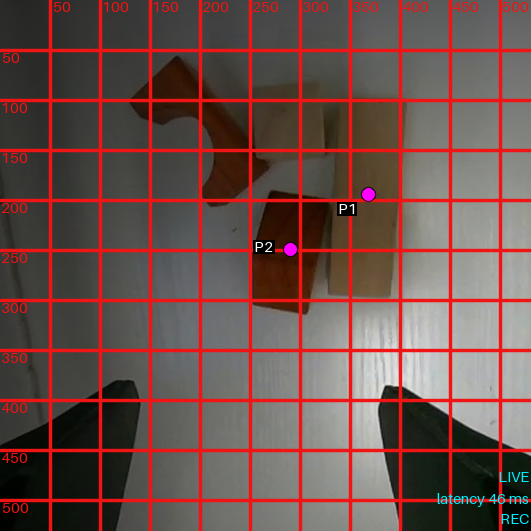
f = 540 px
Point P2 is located 4.4 in from the end effector's fingertips.
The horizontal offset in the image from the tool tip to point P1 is 2.0 in to the right.
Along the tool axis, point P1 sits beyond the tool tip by 4.8 in.
